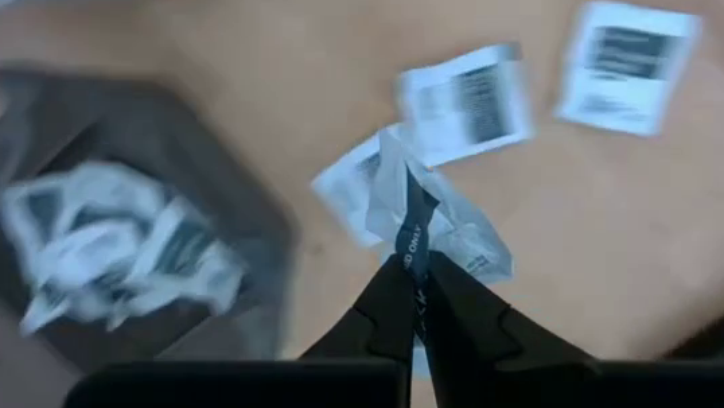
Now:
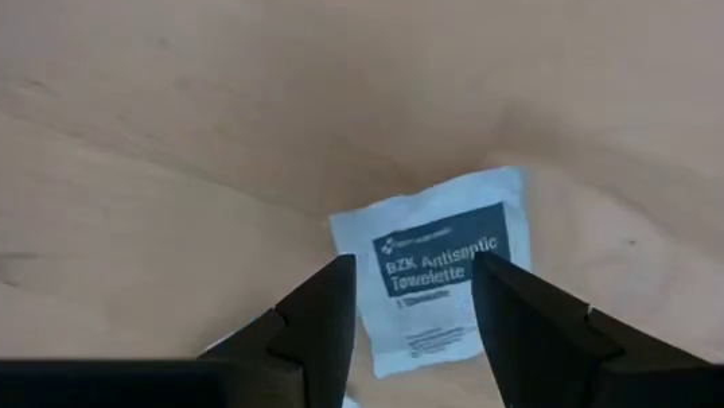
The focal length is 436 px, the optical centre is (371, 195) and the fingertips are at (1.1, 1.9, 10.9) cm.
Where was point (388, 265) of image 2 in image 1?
[602, 46]
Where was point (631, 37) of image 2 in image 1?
out of view
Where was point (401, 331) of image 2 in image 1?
[585, 93]
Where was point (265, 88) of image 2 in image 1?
out of view
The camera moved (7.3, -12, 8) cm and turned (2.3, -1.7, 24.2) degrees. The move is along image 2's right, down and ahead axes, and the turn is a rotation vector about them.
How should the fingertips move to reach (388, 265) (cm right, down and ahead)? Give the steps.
In image 1: (602, 46)
Lens distortion: small
Corrected for the turn = (602, 46) rotated by (-2.3, 1.7, -24.2) degrees = (536, -21)
Shift in y = -21 - 265 = -286 px
Pixels from centre = -21 - 195 = -216 px
Depth = (focal length * move down - pixels from centre * move ahead) / shift = (436 * (-12) - (-216) * 8) / (-286) = (-5232 - (-1728)) / (-286) = -3504 / (-286) = 12.3 cm
Right of the camera = (x - centre x) * depth / focal length = (388 - 371) * 12.3 / 436 = 0.5 cm
Down from the camera = (y - centre y) * depth / focal length = (265 - 195) * 12.3 / 436 = 2.0 cm
From the fingertips = (right, down, depth) - fingertips = (0.5, 2.0, 12.3) - (1.1, 1.9, 10.9) = (-0.6, 0.1, 1.4) cm
Between the fingers? maybe
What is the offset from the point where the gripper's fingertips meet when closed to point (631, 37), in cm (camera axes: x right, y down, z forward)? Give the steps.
In image 1: out of view, so can't triangulate
Depth by eye ≈ 10.8 cm
Right of the camera = (x - centre x) * depth / focal length = (631 - 371) * 10.8 / 436 = 6.4 cm
Down from the camera = (y - centre y) * depth / focal length = (37 - 195) * 10.8 / 436 = -3.9 cm
From the fingertips = (right, down, depth) - fingertips = (6.4, -3.9, 10.8) - (1.1, 1.9, 10.9) = (5.3, -5.8, -0.1) cm
Between the fingers? no
